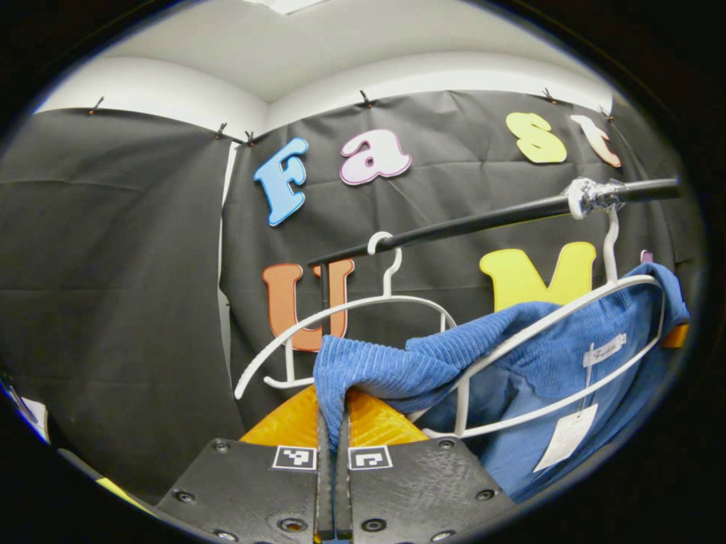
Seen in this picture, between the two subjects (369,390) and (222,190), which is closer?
(369,390)

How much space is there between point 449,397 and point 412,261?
445mm

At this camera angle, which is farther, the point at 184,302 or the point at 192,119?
the point at 192,119

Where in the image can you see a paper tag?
(567, 437)

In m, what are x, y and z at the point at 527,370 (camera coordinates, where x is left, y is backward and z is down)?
(-0.123, -0.132, 0.079)

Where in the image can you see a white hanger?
(542, 326)

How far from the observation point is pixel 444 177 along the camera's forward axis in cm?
55.8

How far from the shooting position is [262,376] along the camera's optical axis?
0.640 m

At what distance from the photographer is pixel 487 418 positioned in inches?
5.42

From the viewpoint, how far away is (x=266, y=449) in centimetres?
5.7

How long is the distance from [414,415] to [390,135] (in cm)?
74.5

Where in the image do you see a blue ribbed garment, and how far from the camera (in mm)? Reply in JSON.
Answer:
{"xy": [518, 362], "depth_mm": 138}

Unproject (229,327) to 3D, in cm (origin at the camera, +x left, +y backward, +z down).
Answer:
(45.6, -72.2, 21.9)

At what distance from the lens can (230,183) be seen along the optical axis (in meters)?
0.758

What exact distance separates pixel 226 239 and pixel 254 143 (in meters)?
0.487

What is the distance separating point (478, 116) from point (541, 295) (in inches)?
23.38

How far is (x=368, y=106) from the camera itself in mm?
653

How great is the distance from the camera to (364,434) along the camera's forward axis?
0.262 ft

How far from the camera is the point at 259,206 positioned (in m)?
0.725

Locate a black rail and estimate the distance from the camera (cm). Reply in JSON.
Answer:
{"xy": [481, 220], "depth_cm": 18.6}

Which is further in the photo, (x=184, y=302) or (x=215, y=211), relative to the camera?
(x=215, y=211)
